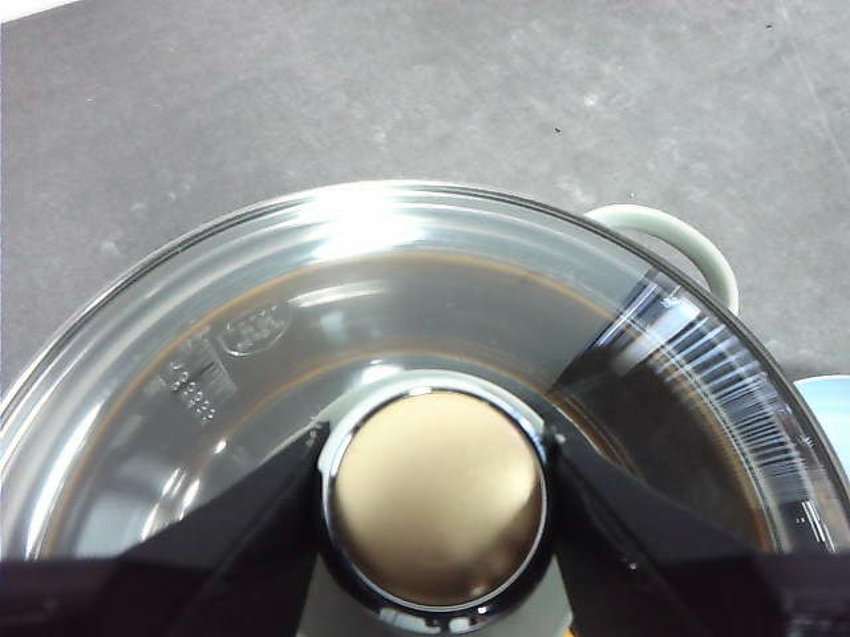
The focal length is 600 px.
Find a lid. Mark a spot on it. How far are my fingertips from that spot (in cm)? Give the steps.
Where the fingertips would meet: pixel (434, 440), depth ~ 13.3 cm
Lid: pixel (314, 295), depth ~ 21.4 cm
Ahead = object depth - fingertip depth = 21.4 - 13.3 = 8.1 cm
Right of the fingertips ~ -4.3 cm
Down from the fingertips ~ -3.5 cm
Distance = sqrt(ahead**2 + right**2 + down**2) = sqrt(8.1**2 + (-4.3)**2 + (-3.5)**2) = 9.8 cm
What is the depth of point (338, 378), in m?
0.233
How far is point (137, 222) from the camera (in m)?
0.371
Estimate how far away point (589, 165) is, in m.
0.414
